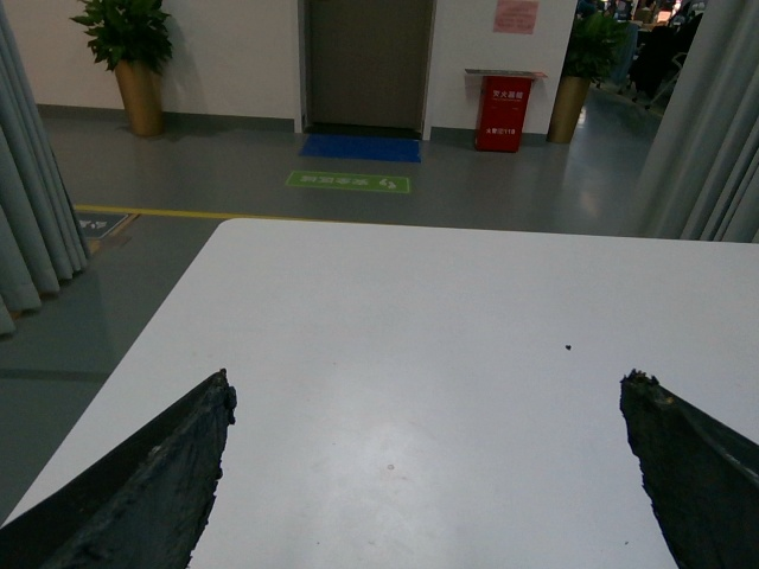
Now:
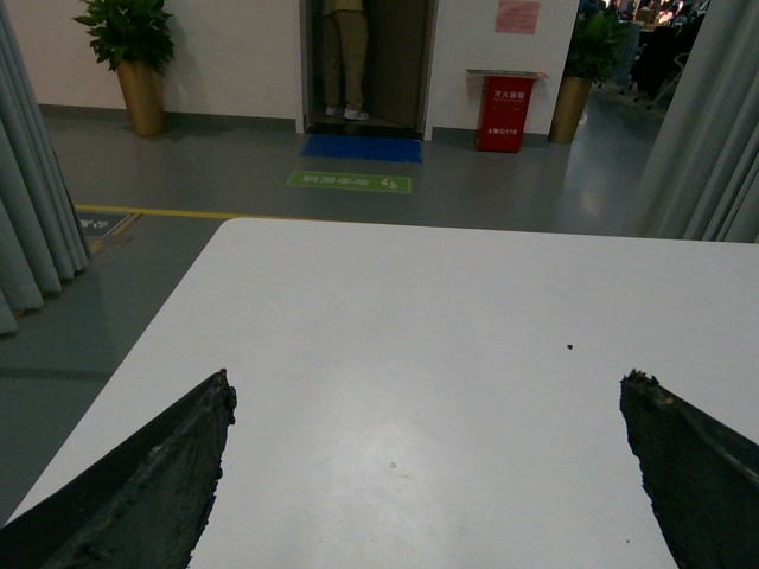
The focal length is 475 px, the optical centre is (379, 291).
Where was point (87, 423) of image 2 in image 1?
[84, 425]
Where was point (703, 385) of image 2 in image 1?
[702, 385]
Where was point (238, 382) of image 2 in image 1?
[237, 382]
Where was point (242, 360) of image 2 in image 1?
[240, 361]
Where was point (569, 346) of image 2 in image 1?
[568, 347]
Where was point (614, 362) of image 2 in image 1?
[613, 362]
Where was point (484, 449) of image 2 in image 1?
[482, 450]
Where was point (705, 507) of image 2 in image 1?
on the gripper
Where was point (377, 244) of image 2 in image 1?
[376, 245]
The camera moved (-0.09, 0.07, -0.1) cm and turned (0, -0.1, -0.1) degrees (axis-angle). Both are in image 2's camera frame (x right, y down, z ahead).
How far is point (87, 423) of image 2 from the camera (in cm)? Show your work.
Match in image 1: (84, 425)
Lens distortion: small
With the camera's turn undone = (84, 425) rotated by (0, 0.1, 0.1) degrees = (85, 424)
Shift in x = 85 − 87 = -2 px, too small to triangulate
Depth by eye ≈ 36.8 cm
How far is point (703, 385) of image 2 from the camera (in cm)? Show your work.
Match in image 1: (702, 385)
Lens distortion: small
With the camera's turn undone = (702, 385) rotated by (0, 0.1, 0.1) degrees = (703, 386)
Shift in y = 386 − 385 = 1 px, too small to triangulate
Depth by eye ≈ 44.7 cm
